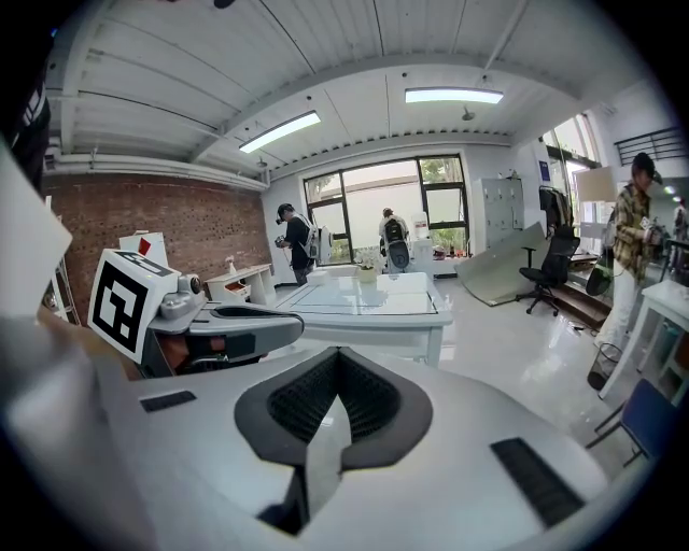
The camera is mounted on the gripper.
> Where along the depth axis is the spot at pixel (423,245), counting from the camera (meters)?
2.617
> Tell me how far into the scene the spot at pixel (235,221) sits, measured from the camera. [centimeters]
298.1
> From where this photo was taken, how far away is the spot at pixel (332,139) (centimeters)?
250.2
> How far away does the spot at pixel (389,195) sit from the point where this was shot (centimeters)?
322.7
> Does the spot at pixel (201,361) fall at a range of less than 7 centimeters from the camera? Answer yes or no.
no
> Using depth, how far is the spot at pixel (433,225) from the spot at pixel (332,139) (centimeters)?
264.8
